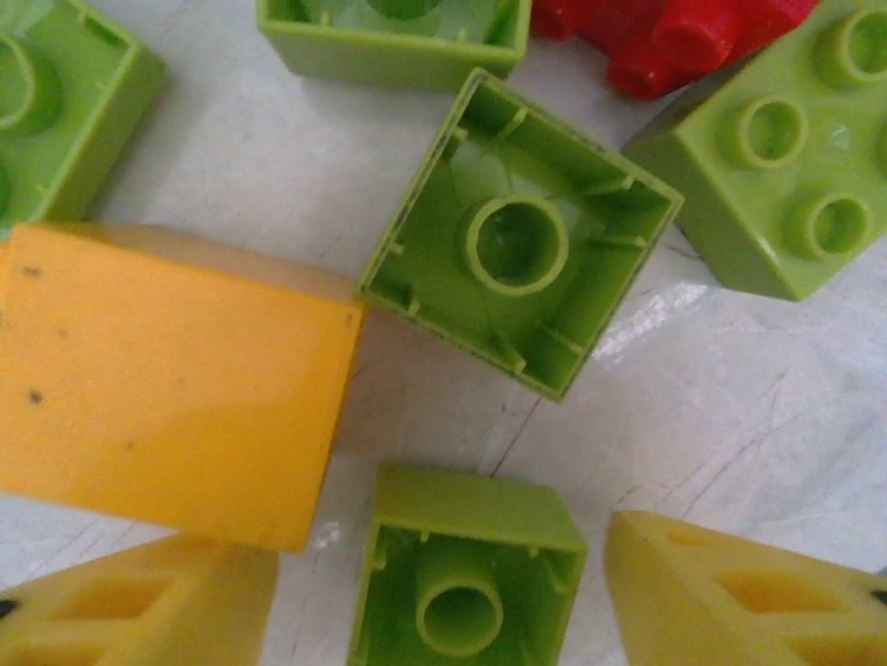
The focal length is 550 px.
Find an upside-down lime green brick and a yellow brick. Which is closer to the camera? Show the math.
Upside-down lime green brick: pixel (464, 575), depth ≈ 8.1 cm
Yellow brick: pixel (173, 382), depth ≈ 6.1 cm
Depths: 6.1 < 8.1
Closer: yellow brick
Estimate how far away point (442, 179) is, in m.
0.084
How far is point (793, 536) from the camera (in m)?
0.105
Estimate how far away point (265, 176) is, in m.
0.087
